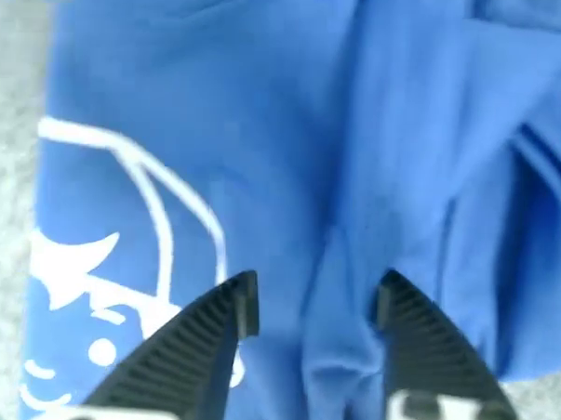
In camera coordinates, the blue shirt at (264, 126) has a depth of twelve centimetres.
The Euclidean distance from the surface at (207, 34) to the blue shirt at (264, 126) measures three centimetres.
Looking through the camera, the surface at (88, 289) is about fourteen centimetres away.
The camera is separated from the surface at (99, 250) by fourteen centimetres.
The surface at (243, 300) appears at a camera distance of twelve centimetres.
From where the picture was taken, the surface at (207, 34) is about twelve centimetres away.
